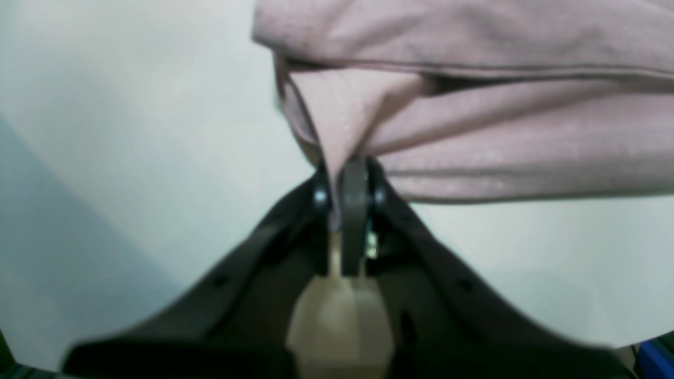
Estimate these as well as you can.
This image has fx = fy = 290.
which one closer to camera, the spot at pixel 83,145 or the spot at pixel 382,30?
spot at pixel 382,30
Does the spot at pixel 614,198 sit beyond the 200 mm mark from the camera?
No
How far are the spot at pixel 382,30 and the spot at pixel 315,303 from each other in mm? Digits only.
124
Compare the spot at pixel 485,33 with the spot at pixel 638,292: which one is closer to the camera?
spot at pixel 485,33
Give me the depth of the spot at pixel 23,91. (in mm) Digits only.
124
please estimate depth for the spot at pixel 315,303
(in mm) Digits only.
143
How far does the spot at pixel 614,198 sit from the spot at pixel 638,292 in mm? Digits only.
52
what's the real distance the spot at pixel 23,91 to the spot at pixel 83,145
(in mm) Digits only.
34
